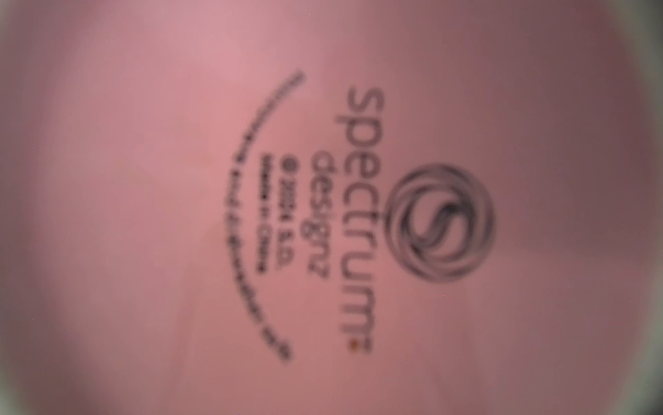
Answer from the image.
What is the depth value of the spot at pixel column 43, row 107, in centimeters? 3.8
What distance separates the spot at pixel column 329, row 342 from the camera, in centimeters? 4.8
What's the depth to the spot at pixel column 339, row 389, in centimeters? 5.1
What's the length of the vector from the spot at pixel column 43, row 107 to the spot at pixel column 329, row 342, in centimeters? 6.4
